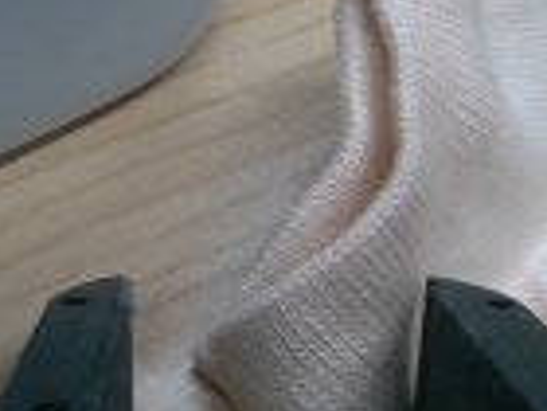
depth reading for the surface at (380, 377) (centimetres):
9.2
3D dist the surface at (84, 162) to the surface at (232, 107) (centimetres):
2.7
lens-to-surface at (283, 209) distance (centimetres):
13.3
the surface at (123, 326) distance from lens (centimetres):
8.7
